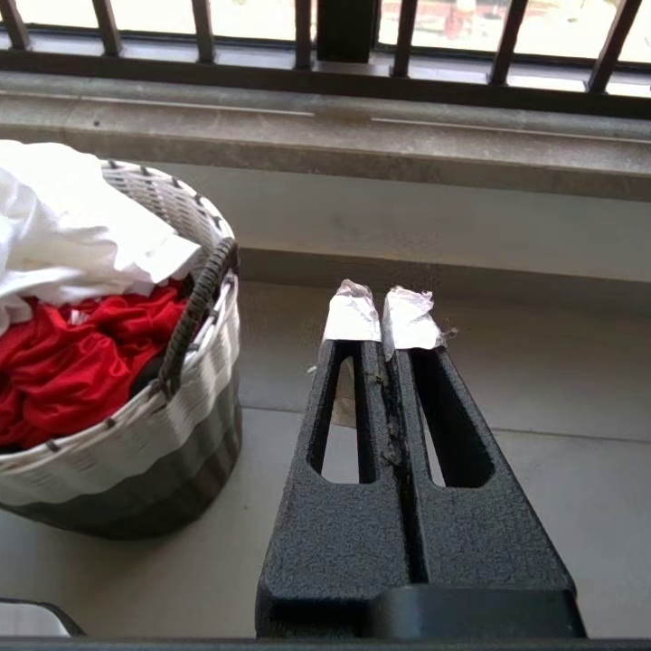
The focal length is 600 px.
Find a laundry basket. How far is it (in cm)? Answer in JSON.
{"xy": [123, 480], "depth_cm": 52.7}
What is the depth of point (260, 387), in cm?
86.4
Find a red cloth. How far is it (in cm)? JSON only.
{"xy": [62, 367], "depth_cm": 44.8}
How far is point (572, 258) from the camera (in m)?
0.876
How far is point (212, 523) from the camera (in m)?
0.739
